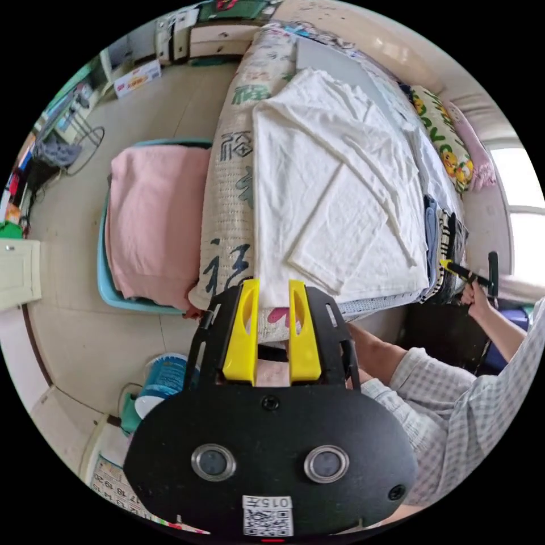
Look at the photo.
1. What's the range from the camera to the spot at (313, 149)? Roughly is fine. Reply in plain English.
Somewhere near 22 centimeters.
2. What's the range from the camera to the spot at (162, 252)? Roughly is fine. Reply in plain English.
Somewhere near 28 centimeters.
3. What's the range from the camera to the spot at (269, 330)? Roughly is fine. Reply in plain English.
Somewhere near 24 centimeters.
4. What's the range from the camera to the spot at (171, 252)? Roughly is fine. Reply in plain English.
Somewhere near 28 centimeters.
5. What's the range from the camera to the spot at (306, 343)? Roughly is fine. Reply in plain English.
Somewhere near 7 centimeters.
6. What's the range from the camera to the spot at (392, 260)? Roughly is fine. Reply in plain English.
Somewhere near 29 centimeters.
